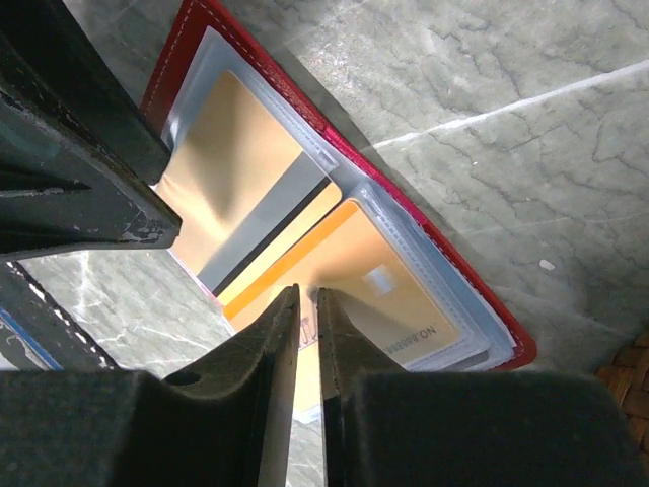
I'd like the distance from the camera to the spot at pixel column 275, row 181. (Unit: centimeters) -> 14.8 centimeters
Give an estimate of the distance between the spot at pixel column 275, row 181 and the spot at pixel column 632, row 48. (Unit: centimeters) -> 10.2 centimeters
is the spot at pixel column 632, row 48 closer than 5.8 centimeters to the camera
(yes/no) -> no
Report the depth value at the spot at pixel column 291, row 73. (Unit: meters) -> 0.138 meters
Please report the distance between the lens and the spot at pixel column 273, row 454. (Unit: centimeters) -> 8.0 centimeters
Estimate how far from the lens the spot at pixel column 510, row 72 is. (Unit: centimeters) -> 11.3 centimeters
